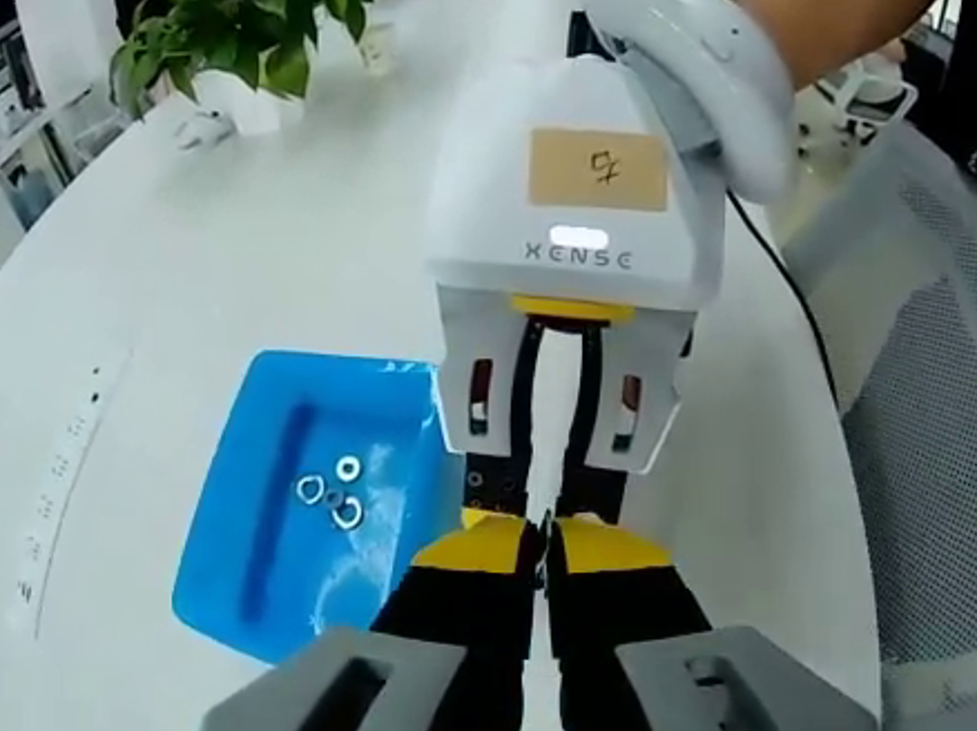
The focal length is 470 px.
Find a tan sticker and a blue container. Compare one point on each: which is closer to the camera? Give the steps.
Tan sticker: pixel (601, 170), depth ≈ 8.4 cm
Blue container: pixel (268, 573), depth ≈ 20.1 cm
Depths: 8.4 < 20.1
Closer to the camera: tan sticker
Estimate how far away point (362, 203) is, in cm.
43.0
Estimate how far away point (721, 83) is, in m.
0.079
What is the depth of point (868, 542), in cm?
23.0
